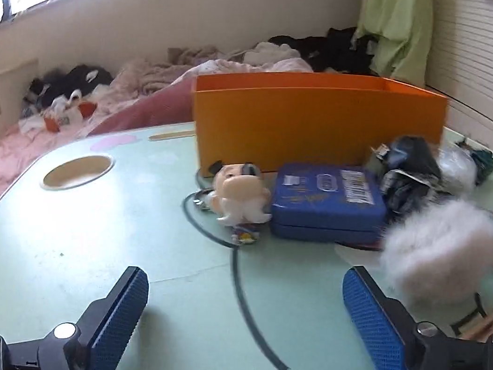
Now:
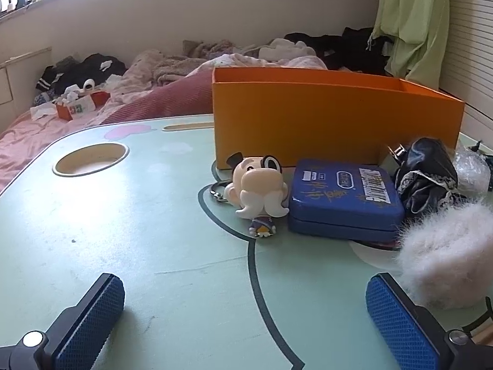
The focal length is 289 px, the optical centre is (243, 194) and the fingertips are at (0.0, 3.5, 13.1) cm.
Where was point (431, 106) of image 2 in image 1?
[414, 104]
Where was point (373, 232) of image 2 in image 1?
[355, 234]
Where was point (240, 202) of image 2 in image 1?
[221, 210]
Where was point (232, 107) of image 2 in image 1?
[215, 114]
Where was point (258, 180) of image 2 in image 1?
[237, 187]
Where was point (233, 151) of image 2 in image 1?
[215, 159]
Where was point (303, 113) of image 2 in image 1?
[283, 118]
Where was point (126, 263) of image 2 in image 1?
[113, 274]
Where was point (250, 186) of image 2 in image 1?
[230, 193]
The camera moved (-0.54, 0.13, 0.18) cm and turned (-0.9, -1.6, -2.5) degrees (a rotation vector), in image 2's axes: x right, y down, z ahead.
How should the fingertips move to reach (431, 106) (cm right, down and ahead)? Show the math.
Match in image 1: (414, 104)
Lens distortion: too large to triangulate
Depth by eye: about 20.2 cm
Right of the camera: about 16.2 cm
Down from the camera: about -7.6 cm
Offset = (right, down, depth) - fingertips = (16.2, -7.6, 20.2) - (0.0, 3.5, 13.1) = (16.2, -11.1, 7.1) cm
Is that point where the fingertips would close? no
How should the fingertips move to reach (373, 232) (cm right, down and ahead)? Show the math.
Match in image 1: (355, 234)
Lens distortion: too large to triangulate
Depth by eye: about 14.0 cm
Right of the camera: about 6.8 cm
Down from the camera: about 2.0 cm
Offset = (right, down, depth) - fingertips = (6.8, 2.0, 14.0) - (0.0, 3.5, 13.1) = (6.8, -1.5, 0.9) cm
Is that point where the fingertips would close? no
